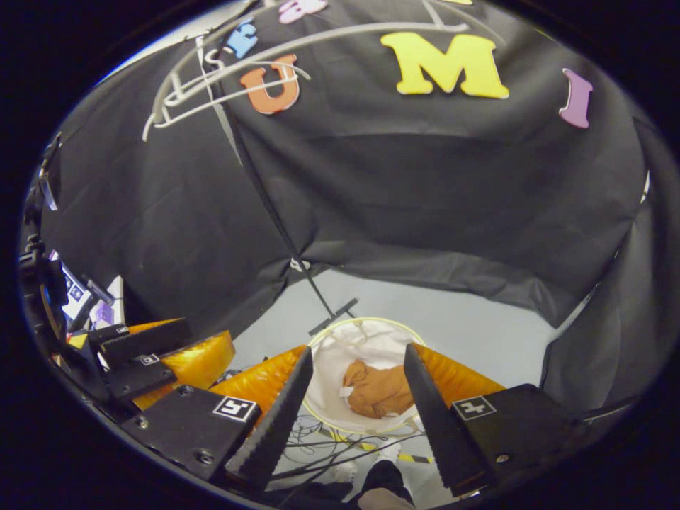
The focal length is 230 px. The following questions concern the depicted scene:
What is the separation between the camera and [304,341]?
0.978m

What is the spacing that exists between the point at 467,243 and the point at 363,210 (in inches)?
17.43

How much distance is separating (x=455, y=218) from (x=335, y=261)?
602mm

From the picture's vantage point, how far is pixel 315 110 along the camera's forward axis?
0.621m

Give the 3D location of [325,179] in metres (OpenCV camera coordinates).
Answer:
(-0.060, -0.332, 0.840)

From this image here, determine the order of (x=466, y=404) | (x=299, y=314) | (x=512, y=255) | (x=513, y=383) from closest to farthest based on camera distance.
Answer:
(x=466, y=404), (x=513, y=383), (x=512, y=255), (x=299, y=314)

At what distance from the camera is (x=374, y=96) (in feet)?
1.709

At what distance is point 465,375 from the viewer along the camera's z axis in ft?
0.294

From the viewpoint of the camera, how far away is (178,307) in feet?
3.243

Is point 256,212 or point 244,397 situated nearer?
point 244,397

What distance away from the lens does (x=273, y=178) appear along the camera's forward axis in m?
0.926

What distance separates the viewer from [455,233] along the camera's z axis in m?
0.785

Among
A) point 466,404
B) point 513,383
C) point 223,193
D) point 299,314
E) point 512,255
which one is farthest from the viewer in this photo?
point 299,314

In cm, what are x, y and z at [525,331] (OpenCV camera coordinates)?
(73.0, 34.4, 62.4)

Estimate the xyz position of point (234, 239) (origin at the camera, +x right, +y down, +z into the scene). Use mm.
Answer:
(-533, -93, 1054)

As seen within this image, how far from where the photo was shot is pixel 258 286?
1186 mm

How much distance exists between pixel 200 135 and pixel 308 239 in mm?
772

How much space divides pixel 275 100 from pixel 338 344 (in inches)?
37.13

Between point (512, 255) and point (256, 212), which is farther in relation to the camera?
point (256, 212)

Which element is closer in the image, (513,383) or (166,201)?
(513,383)

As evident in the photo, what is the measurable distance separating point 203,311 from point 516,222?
5.162ft

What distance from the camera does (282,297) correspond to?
1.204 metres

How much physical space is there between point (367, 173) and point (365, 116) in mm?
233
